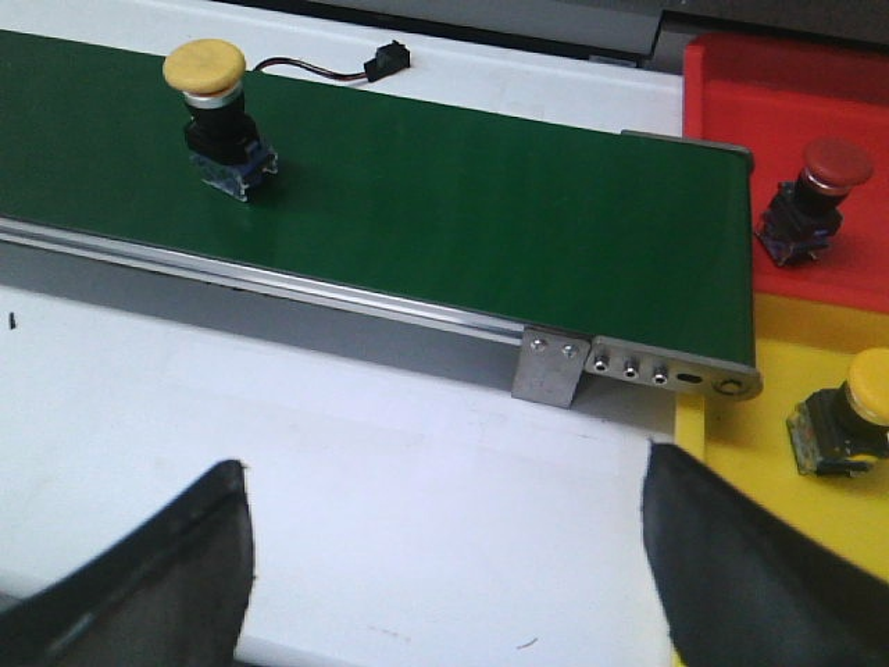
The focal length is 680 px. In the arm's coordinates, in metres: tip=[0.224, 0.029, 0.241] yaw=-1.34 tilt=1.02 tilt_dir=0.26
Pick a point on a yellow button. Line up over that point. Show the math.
Yellow button: at (204, 66)
Spot straight below the gripper: below the picture
Offset right in the picture: about -0.117 m
Offset up in the picture: about 0.254 m
Picture right, in the arm's axes = (cos(yaw), sin(yaw)) = (cos(-1.34), sin(-1.34)) = (0.229, -0.973)
Picture up, in the arm's axes = (-sin(yaw), cos(yaw)) = (0.973, 0.229)
Move = offset right * picture right + offset up * picture up = -0.117 * (0.229, -0.973) + 0.254 * (0.973, 0.229) = (0.220, 0.172) m
Target = tip + move = (0.224, 0.029) + (0.220, 0.172) = (0.444, 0.201) m
Distance to move = sqrt(0.220^2 + 0.172^2) = 0.279 m
Already lined up (within 0.02 m)? 0.279 >= 0.02, so no
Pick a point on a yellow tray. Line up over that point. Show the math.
Yellow tray: at (807, 339)
Spot straight below the gripper: below the picture
Offset right in the picture: about 0.201 m
Offset up in the picture: about 0.186 m
Picture right, in the arm's axes = (cos(yaw), sin(yaw)) = (cos(-1.34), sin(-1.34)) = (0.229, -0.973)
Picture up, in the arm's axes = (-sin(yaw), cos(yaw)) = (0.973, 0.229)
Move = offset right * picture right + offset up * picture up = 0.201 * (0.229, -0.973) + 0.186 * (0.973, 0.229) = (0.227, -0.153) m
Target = tip + move = (0.224, 0.029) + (0.227, -0.153) = (0.451, -0.124) m
Distance to move = sqrt(0.227^2 + (-0.153)^2) = 0.274 m
Already lined up (within 0.02 m)? 0.274 >= 0.02, so no
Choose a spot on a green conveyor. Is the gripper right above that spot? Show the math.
Green conveyor: at (489, 225)
Spot straight below the gripper: below the picture
Offset right in the picture: about 0.017 m
Offset up in the picture: about 0.220 m
Picture right, in the arm's axes = (cos(yaw), sin(yaw)) = (cos(-1.34), sin(-1.34)) = (0.229, -0.973)
Picture up, in the arm's axes = (-sin(yaw), cos(yaw)) = (0.973, 0.229)
Move = offset right * picture right + offset up * picture up = 0.017 * (0.229, -0.973) + 0.220 * (0.973, 0.229) = (0.218, 0.034) m
Target = tip + move = (0.224, 0.029) + (0.218, 0.034) = (0.442, 0.063) m
Distance to move = sqrt(0.218^2 + 0.034^2) = 0.221 m
Lined up (within 0.02 m)? 0.221 >= 0.02, so no
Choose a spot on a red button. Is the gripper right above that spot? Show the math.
Red button: at (838, 163)
Spot straight below the gripper: below the picture
Offset right in the picture: about 0.215 m
Offset up in the picture: about 0.255 m
Picture right, in the arm's axes = (cos(yaw), sin(yaw)) = (cos(-1.34), sin(-1.34)) = (0.229, -0.973)
Picture up, in the arm's axes = (-sin(yaw), cos(yaw)) = (0.973, 0.229)
Move = offset right * picture right + offset up * picture up = 0.215 * (0.229, -0.973) + 0.255 * (0.973, 0.229) = (0.297, -0.151) m
Target = tip + move = (0.224, 0.029) + (0.297, -0.151) = (0.521, -0.122) m
Distance to move = sqrt(0.297^2 + (-0.151)^2) = 0.333 m
Lined up (within 0.02 m)? 0.333 >= 0.02, so no
